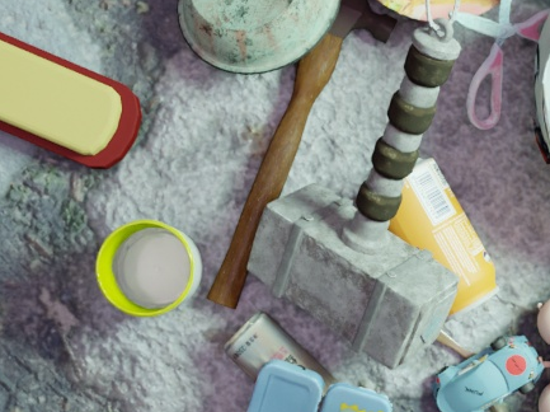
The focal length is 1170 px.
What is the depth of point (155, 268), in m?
0.995
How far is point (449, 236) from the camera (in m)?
1.037
